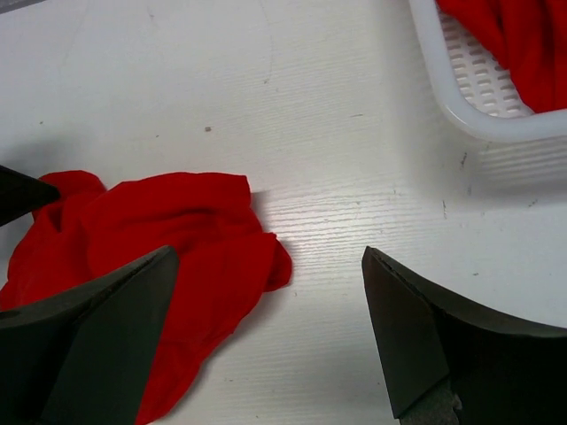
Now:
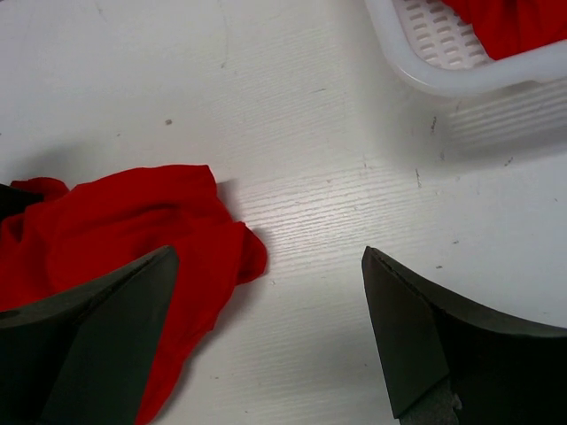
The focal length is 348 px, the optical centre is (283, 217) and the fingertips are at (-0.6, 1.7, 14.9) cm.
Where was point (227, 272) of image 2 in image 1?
[255, 279]
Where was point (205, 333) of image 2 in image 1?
[226, 336]
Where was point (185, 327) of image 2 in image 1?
[211, 328]
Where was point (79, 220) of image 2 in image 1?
[122, 217]
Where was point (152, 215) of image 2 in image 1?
[190, 218]
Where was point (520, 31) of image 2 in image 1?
[555, 87]
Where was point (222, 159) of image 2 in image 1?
[257, 171]
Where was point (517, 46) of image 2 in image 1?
[552, 102]
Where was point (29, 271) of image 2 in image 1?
[71, 261]
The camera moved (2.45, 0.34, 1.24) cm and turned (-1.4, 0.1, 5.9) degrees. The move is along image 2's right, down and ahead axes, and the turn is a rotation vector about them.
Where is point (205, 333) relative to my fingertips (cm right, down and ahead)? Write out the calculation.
Same point in image 1: (226, 336)
Lens distortion: small
With the camera's turn undone = (226, 336) rotated by (1.4, -0.1, -5.9) degrees = (238, 332)
Parallax in x = 238 - 205 = 33 px
Pixels from centre = 238 - 283 = -45 px
Depth = (focal length · move right - pixels from centre · move ahead) / parallax = (348 · 2.45 - (-45) · 1.24) / 33 = (852.6 - (-55.8)) / 33 = 908.4 / 33 = 27.5 cm
Right of the camera = (x - centre x) · depth / focal length = (205 - 283) · 27.5 / 348 = -6.2 cm
Down from the camera = (y - centre y) · depth / focal length = (333 - 217) · 27.5 / 348 = 9.2 cm
Offset = (right, down, depth) - fingertips = (-6.2, 9.2, 27.5) - (-0.6, 1.7, 14.9) = (-5.6, 7.5, 12.6) cm
Would the fingertips close on that exact spot? no
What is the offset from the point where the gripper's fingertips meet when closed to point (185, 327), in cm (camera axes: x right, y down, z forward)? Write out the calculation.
Same point in image 1: (211, 328)
Lens distortion: small
With the camera's turn undone = (211, 328) rotated by (1.4, -0.1, -5.9) degrees = (222, 326)
Parallax in x = 222 - 185 = 37 px
Pixels from centre = 222 - 283 = -61 px
Depth = (focal length · move right - pixels from centre · move ahead) / parallax = (348 · 2.45 - (-61) · 1.24) / 37 = (852.6 - (-75.64)) / 37 = 928.24 / 37 = 25.1 cm
Right of the camera = (x - centre x) · depth / focal length = (185 - 283) · 25.1 / 348 = -7.1 cm
Down from the camera = (y - centre y) · depth / focal length = (327 - 217) · 25.1 / 348 = 7.9 cm
Offset = (right, down, depth) - fingertips = (-7.1, 7.9, 25.1) - (-0.6, 1.7, 14.9) = (-6.5, 6.2, 10.2) cm
Would the fingertips close on that exact spot? no
